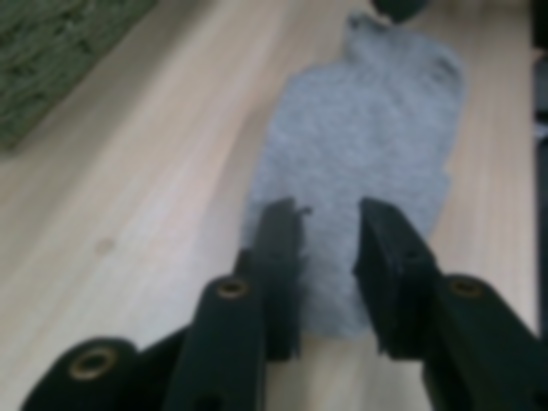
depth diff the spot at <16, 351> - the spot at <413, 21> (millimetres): -104
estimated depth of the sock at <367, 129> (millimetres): 159
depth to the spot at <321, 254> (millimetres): 115
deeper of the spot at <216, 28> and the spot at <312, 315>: spot at <216, 28>
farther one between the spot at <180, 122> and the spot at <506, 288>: spot at <180, 122>
